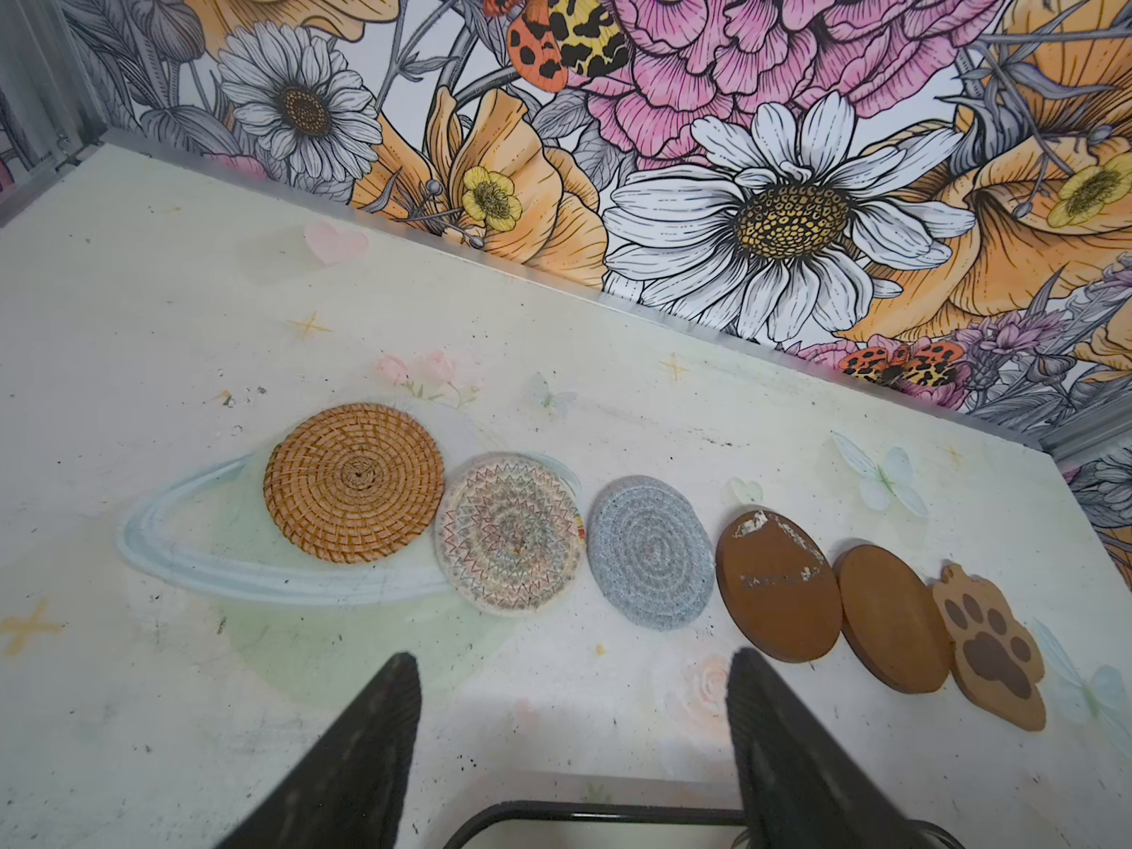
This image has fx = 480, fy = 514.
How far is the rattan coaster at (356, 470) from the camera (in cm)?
31.6
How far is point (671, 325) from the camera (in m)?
0.54
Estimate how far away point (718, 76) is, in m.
0.37
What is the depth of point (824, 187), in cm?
43.5
